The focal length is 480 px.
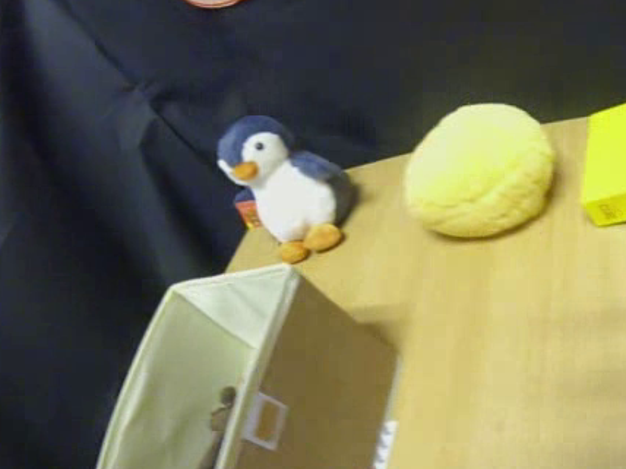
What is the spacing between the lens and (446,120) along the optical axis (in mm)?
524

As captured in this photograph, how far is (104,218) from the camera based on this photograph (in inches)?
41.12

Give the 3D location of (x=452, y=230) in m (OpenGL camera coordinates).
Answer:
(0.146, 0.006, -0.490)

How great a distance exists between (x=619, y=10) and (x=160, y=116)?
93.4 cm

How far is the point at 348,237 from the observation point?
670 millimetres

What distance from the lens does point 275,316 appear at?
353 mm

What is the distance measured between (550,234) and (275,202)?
36.8 cm

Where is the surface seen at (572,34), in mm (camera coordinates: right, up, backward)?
(307, 319, -519)

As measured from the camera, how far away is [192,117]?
107.1 centimetres

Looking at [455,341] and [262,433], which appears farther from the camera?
[455,341]

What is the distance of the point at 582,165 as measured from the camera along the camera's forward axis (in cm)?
48.8

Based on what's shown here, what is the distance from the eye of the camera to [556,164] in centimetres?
51.7

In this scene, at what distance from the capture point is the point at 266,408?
1.051 ft

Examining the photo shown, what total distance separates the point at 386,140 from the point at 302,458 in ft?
2.209

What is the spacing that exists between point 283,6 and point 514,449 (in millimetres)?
782

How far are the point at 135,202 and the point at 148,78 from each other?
31.6cm

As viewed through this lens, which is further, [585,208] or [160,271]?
[160,271]

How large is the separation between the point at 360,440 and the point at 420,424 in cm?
5.9

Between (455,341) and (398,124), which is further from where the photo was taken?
(398,124)

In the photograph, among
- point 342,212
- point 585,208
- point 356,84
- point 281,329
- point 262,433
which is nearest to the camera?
point 262,433

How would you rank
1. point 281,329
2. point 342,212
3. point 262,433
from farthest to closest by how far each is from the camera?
point 342,212 > point 281,329 > point 262,433

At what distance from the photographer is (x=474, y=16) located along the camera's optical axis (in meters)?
0.577

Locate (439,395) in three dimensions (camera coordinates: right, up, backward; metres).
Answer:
(0.110, -0.170, -0.407)
